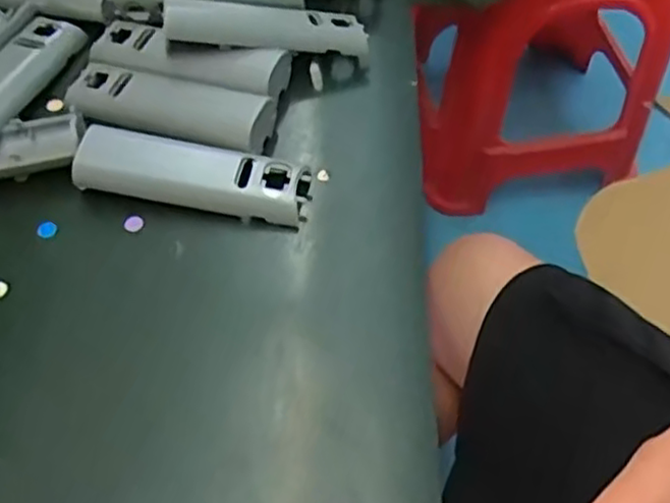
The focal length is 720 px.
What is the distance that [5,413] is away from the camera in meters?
0.277

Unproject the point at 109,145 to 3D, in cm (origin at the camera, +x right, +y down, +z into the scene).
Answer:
(-10.4, -4.9, 33.3)

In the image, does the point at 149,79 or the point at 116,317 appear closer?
the point at 116,317

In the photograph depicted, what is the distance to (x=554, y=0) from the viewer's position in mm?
1033

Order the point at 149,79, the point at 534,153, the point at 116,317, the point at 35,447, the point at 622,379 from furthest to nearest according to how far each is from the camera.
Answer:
the point at 534,153
the point at 622,379
the point at 149,79
the point at 116,317
the point at 35,447

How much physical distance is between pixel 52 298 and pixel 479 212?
111.3 cm

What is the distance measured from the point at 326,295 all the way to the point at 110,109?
144 mm

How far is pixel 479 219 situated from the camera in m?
1.356

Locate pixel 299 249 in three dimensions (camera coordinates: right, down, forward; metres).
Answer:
(-0.016, -0.001, 0.326)

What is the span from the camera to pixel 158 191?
32.5 centimetres

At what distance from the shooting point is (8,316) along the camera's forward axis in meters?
0.301

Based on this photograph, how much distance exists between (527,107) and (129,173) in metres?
1.487

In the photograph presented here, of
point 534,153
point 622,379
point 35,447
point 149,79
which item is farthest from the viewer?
point 534,153

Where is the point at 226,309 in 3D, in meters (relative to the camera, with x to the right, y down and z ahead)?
(-0.047, 0.025, 0.313)

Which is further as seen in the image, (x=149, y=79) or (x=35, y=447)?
(x=149, y=79)

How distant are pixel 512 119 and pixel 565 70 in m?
0.182

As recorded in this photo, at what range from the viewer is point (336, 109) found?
0.365 m

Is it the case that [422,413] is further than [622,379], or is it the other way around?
[622,379]

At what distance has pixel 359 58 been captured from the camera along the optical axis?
38.7cm

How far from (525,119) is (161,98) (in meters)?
1.478

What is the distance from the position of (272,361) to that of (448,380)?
0.413 metres

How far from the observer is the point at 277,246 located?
32.4cm

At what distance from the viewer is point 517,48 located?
1.125 meters
